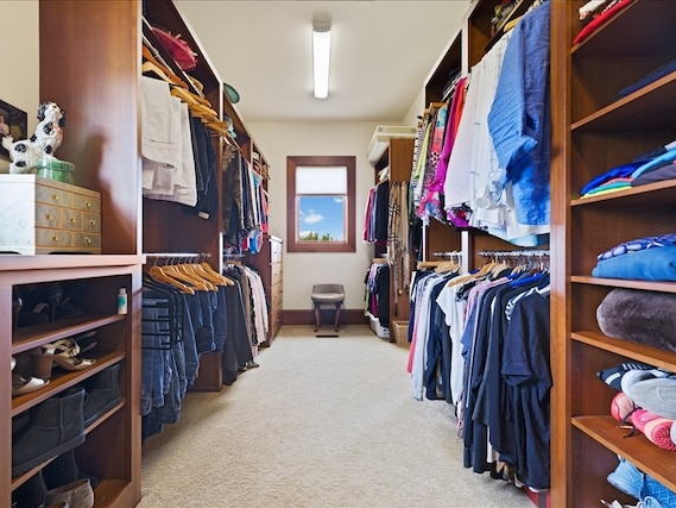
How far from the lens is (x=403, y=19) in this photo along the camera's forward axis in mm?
3156

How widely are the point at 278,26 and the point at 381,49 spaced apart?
1004mm

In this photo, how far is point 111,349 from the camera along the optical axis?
1441 millimetres

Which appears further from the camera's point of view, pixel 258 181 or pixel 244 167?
pixel 258 181

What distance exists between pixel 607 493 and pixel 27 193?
2.10 meters

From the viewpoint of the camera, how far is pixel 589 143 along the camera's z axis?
1.31 m

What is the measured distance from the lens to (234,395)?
2621 millimetres

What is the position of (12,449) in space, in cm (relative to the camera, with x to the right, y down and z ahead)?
(-89, 53, 99)

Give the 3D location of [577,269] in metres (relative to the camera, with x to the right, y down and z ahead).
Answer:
(0.80, 0.05, 1.30)

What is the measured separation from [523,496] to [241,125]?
3.48 m

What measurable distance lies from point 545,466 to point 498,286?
0.67m

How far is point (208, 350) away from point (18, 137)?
1380 millimetres

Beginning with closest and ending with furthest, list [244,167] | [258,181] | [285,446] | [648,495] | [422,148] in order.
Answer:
[648,495]
[285,446]
[422,148]
[244,167]
[258,181]

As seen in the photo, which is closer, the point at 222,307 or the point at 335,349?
the point at 222,307

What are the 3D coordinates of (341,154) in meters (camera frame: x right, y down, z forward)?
(0.04, -1.43, 5.43)

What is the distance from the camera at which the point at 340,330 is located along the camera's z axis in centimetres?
500

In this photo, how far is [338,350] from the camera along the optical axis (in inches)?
156

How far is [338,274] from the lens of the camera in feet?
17.8

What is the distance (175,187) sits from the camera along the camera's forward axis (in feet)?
5.95

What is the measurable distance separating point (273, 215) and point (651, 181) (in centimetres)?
472

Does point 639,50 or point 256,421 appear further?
point 256,421

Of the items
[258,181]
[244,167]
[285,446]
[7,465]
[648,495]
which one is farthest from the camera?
[258,181]

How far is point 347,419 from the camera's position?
2.28 meters
